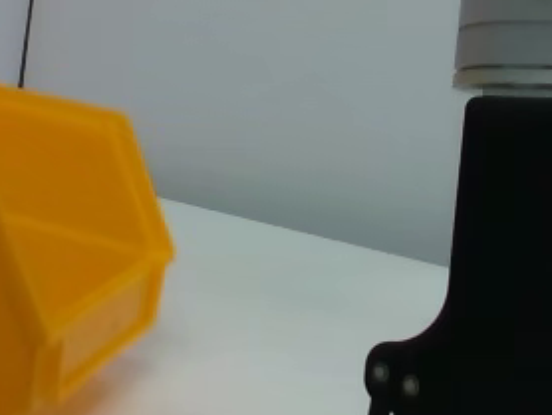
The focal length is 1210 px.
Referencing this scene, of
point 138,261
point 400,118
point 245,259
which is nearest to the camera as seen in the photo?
point 138,261

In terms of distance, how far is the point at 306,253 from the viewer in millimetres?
823

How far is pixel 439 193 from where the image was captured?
914mm

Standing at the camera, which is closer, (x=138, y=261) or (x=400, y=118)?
(x=138, y=261)

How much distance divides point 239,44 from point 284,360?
1.169 ft

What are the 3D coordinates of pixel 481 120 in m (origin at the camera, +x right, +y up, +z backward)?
(0.050, 0.021, -0.294)

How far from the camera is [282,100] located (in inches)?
36.22

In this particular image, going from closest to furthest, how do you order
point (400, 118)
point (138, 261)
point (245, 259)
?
point (138, 261), point (245, 259), point (400, 118)

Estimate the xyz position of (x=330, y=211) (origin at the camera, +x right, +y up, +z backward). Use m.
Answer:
(0.042, -0.003, -0.933)

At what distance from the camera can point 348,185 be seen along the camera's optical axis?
0.925 m

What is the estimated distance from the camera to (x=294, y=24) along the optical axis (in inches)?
35.62

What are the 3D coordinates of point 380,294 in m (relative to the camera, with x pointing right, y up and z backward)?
(0.066, -0.055, -0.763)

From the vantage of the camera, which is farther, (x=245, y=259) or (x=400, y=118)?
(x=400, y=118)

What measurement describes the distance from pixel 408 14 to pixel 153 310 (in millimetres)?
409

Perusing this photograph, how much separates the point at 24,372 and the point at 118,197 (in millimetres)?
132

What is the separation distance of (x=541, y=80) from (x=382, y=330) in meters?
0.422

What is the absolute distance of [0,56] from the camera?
0.914m

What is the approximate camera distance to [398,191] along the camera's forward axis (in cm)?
91.9

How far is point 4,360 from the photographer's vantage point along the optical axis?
450mm

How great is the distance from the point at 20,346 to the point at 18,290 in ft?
0.073

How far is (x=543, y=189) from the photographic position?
0.945 feet

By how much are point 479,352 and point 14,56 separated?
2.310 feet
